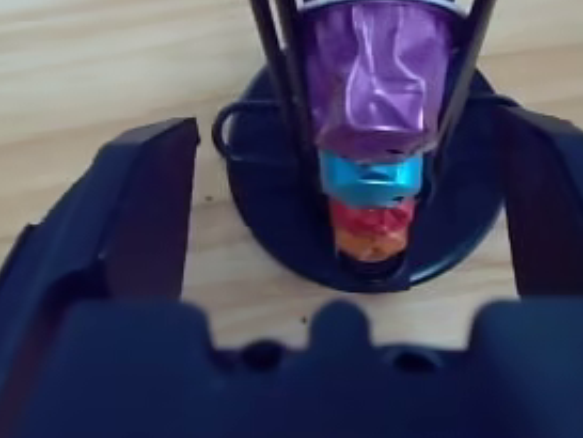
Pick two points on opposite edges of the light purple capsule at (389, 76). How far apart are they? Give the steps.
Real span: about 2.6 cm
Edge pixels: (306, 76), (445, 76)
Apparent span = 445 - 306 = 139 px
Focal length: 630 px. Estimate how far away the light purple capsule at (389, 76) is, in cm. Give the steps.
Depth = focal length * real span / apparent span = 630 * 2.6 / 139 = 11.8 cm
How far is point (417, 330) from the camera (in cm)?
23.1
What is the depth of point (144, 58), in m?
0.27
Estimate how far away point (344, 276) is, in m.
0.23
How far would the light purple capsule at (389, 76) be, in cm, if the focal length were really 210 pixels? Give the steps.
Depth = focal length * real span / apparent span = 210 * 2.6 / 139 = 3.9 cm
